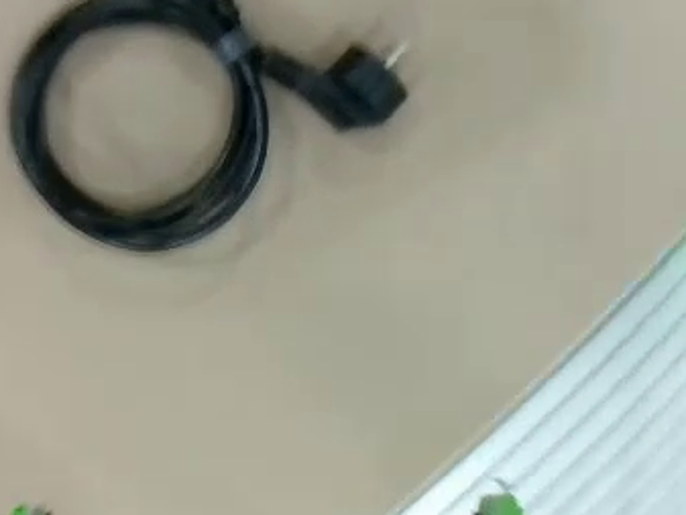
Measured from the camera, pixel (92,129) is 0.340 m away.
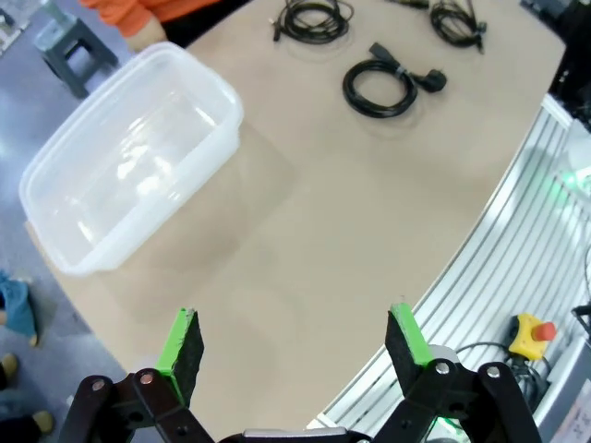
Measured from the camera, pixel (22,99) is 1.591 m away.
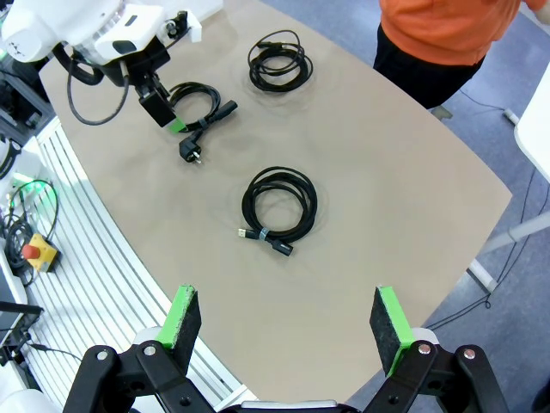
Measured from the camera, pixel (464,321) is 1.220 m away.
